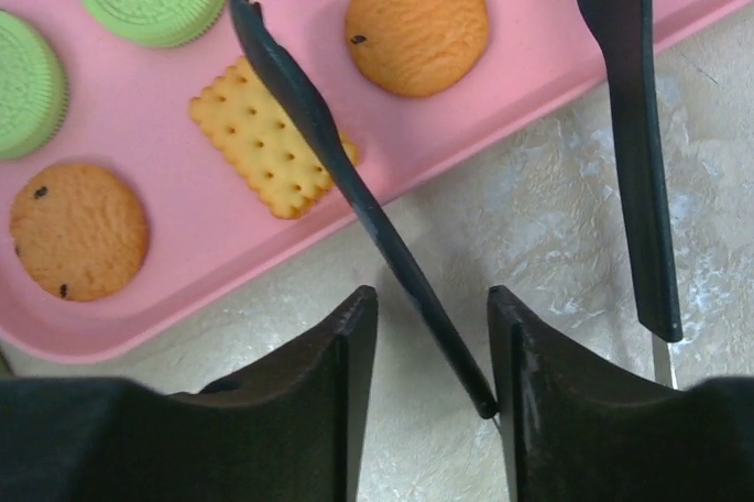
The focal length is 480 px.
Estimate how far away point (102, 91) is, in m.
0.152
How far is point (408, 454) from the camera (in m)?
0.161
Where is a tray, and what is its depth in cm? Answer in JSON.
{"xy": [222, 242], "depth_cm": 15.6}
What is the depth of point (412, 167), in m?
0.154
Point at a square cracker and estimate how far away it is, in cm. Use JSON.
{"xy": [238, 116], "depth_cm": 14.4}
